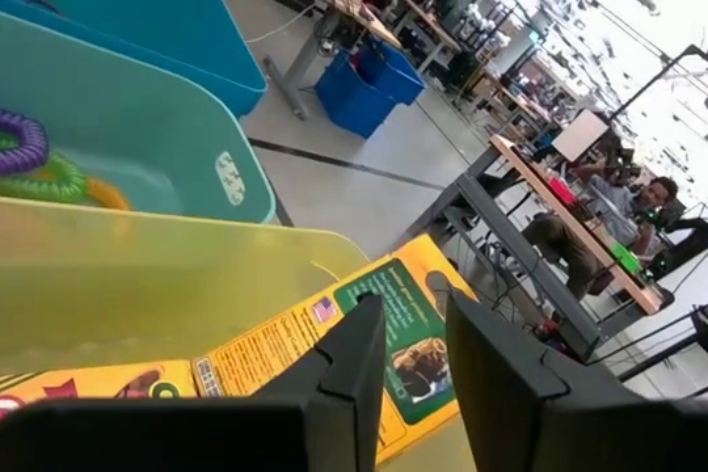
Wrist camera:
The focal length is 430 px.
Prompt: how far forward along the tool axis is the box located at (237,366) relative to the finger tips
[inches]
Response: 1.8 inches forward.

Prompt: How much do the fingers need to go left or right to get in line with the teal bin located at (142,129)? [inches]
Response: 5.3 inches left, roughly.

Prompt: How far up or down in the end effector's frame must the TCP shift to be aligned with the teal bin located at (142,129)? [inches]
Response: You'd move 1.2 inches up.

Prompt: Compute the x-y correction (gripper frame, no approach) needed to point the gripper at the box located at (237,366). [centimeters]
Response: Shift 6.5 centimeters left and 5.3 centimeters down.

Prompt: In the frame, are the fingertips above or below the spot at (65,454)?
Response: The fingertips appear above the spot at (65,454) in the frame.

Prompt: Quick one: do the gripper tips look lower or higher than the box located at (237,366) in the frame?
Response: In the frame, the gripper tips appear higher than the box located at (237,366).

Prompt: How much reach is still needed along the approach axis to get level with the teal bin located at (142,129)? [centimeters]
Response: 13.4 centimeters or so.

